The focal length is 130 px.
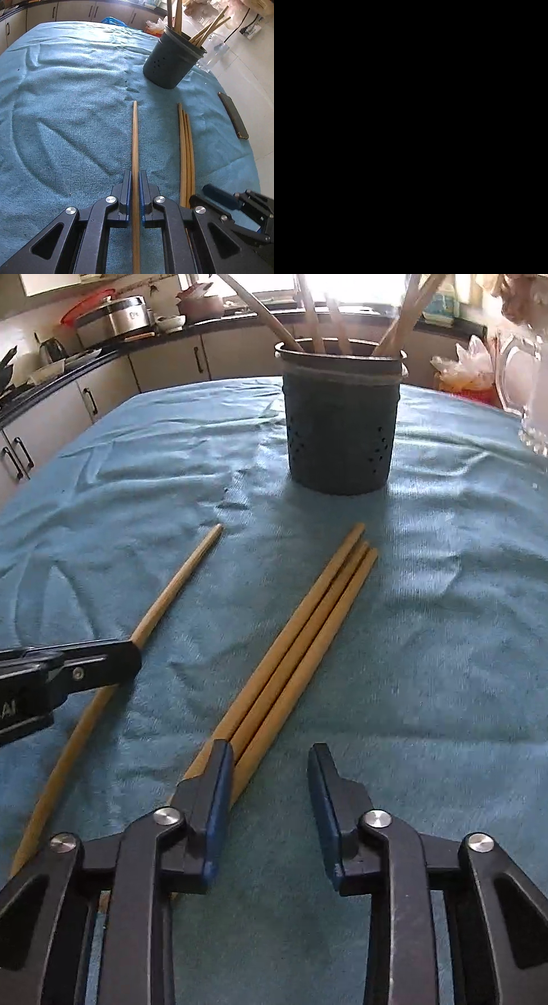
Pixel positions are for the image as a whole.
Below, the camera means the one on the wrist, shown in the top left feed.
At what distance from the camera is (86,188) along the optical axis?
4.24 inches

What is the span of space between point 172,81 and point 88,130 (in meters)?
0.17

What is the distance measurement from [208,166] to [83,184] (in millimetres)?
179

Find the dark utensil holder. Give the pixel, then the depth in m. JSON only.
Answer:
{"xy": [173, 63], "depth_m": 0.176}

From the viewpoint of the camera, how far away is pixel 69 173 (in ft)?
0.35

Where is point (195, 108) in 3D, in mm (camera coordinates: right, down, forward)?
(119, -59, 238)

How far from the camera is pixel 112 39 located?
26.1cm

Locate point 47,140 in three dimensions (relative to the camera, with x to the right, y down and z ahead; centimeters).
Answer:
(-9.3, 0.3, 11.1)

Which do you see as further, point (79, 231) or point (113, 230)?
point (113, 230)

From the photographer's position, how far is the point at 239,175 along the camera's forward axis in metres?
0.21

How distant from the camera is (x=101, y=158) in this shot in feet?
0.42

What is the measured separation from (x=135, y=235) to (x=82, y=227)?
0.06 m

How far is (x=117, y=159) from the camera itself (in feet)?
0.44

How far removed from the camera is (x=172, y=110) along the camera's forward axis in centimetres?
20.3

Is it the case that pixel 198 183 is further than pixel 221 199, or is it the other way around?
pixel 198 183

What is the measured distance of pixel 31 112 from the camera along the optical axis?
11.5 centimetres

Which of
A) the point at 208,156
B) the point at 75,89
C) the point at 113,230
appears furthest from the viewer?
the point at 208,156

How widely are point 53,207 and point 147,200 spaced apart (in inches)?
3.40
